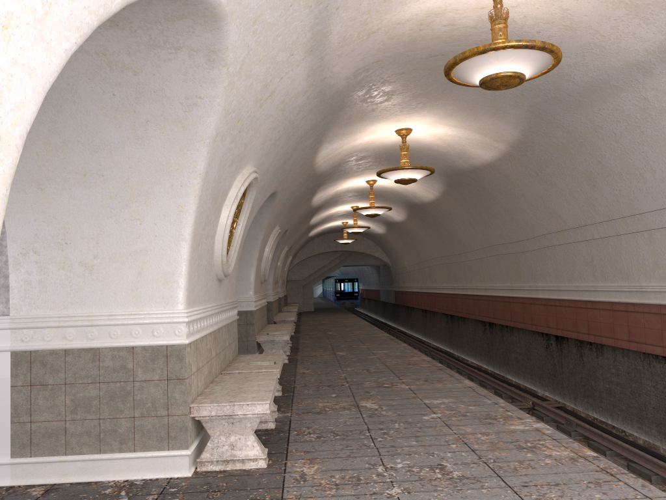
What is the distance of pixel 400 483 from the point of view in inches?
156

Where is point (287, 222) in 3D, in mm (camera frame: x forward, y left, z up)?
(13583, 1080, 651)

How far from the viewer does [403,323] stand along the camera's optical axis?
92.3 ft

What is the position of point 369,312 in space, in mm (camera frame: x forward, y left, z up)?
(42693, -2720, -4646)

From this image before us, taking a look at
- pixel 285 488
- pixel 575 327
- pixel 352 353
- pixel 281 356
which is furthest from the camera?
pixel 352 353

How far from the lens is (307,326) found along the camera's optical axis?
770 inches

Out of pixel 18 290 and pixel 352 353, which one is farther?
pixel 352 353

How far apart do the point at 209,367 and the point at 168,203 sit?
1770 millimetres

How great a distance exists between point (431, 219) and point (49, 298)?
45.2 feet

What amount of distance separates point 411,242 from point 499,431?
16862mm

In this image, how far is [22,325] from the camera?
14.0 ft

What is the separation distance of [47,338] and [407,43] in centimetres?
450

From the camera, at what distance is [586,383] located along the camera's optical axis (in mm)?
9901

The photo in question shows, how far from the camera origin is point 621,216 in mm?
8123

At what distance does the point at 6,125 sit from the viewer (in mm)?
1633

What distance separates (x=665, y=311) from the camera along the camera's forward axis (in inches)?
295

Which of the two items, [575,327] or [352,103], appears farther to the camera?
[575,327]

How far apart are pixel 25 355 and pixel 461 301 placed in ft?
47.1

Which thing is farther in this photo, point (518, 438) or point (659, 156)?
point (659, 156)

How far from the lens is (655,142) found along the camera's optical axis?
21.9 ft

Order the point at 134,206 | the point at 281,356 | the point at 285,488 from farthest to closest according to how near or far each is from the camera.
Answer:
1. the point at 281,356
2. the point at 134,206
3. the point at 285,488

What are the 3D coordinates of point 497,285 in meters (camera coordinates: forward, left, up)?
(13.88, -3.97, -0.85)

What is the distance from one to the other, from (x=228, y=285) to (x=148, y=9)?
4.19 meters
